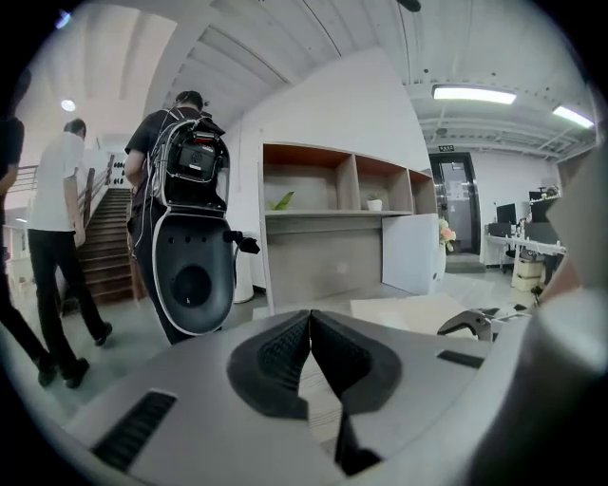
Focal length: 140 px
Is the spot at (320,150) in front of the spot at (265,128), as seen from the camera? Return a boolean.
true
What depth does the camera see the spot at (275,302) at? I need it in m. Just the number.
0.521
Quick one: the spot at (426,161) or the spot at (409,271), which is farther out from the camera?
spot at (426,161)
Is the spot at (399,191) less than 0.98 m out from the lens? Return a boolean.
true
